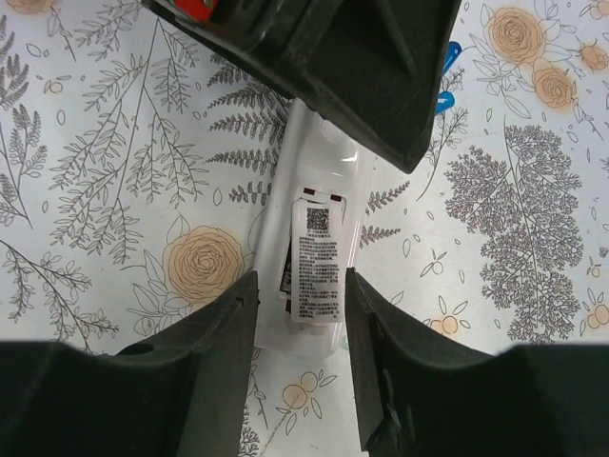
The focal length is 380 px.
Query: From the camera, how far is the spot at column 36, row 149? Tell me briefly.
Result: I'd say 187 millimetres.
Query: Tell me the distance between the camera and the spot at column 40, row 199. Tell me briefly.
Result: The spot at column 40, row 199 sits about 184 millimetres away.
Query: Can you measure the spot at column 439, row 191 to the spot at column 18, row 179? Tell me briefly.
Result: Somewhere around 221 millimetres.
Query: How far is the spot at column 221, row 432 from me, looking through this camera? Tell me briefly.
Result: Roughly 85 millimetres from the viewpoint.
